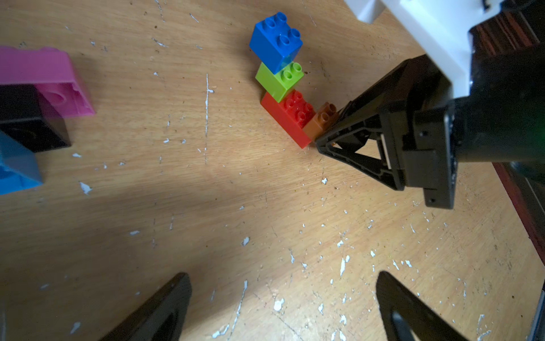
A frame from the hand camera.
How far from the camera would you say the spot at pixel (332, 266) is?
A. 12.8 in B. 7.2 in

B. 7.2 in

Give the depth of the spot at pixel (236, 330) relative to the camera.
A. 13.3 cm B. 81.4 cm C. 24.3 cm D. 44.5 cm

A. 13.3 cm

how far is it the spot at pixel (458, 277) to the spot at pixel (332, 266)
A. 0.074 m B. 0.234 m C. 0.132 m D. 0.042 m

B. 0.234 m

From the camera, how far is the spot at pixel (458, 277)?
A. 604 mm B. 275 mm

B. 275 mm

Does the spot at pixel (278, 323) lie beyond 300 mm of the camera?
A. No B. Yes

A. No

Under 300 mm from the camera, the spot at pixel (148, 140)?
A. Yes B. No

A. Yes

